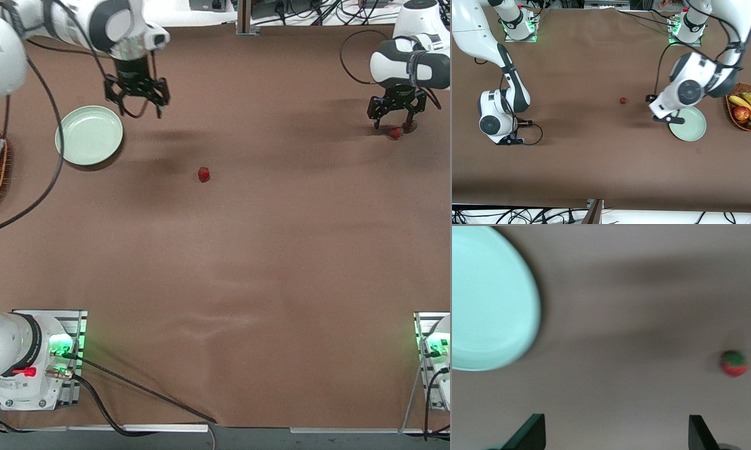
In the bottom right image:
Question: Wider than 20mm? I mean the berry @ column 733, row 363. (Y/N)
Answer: Y.

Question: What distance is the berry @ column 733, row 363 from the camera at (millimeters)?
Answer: 315

